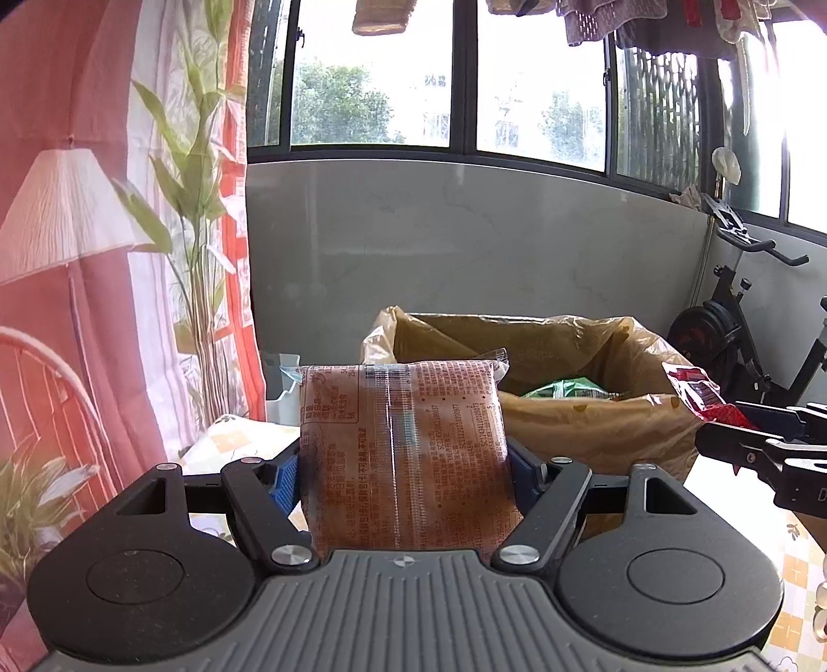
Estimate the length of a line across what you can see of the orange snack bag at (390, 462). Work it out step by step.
Physical size ≈ 6.9 cm
Opposite edges: (300, 466), (506, 458)
Size in pixels = √((506 - 300)² + (466 - 458)²) = 206 px
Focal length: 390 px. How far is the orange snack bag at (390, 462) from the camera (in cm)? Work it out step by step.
Depth = focal length × physical size / size in pixels = 390 × 6.9 / 206 = 13.1 cm
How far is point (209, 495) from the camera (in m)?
0.087
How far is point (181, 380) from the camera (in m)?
0.535
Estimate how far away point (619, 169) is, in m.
1.529
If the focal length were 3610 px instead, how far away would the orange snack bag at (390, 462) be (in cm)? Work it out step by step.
Depth = focal length × physical size / size in pixels = 3610 × 6.9 / 206 = 120.9 cm
